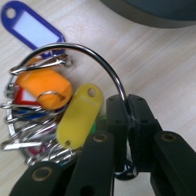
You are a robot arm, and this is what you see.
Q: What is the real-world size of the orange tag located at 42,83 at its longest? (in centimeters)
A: 3.1 centimetres
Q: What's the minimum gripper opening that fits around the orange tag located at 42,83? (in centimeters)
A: 2.2 centimetres
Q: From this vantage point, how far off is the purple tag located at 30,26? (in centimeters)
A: 11.9 centimetres
